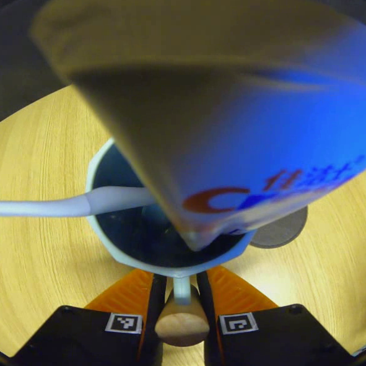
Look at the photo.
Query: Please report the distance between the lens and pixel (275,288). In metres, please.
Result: 0.189
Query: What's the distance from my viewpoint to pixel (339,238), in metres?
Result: 0.210
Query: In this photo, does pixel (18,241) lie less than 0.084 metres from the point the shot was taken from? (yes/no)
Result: no
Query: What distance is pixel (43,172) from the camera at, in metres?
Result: 0.237
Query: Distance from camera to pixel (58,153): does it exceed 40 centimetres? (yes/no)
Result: no
